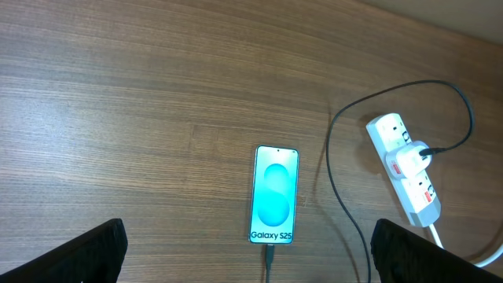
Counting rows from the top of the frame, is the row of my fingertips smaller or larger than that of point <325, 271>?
smaller

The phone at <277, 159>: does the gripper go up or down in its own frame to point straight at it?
down

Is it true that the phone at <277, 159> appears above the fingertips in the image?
yes

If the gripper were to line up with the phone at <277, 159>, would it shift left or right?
right

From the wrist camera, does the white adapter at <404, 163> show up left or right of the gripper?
right

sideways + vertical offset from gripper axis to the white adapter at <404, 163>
0.244 m to the right; 0.138 m down

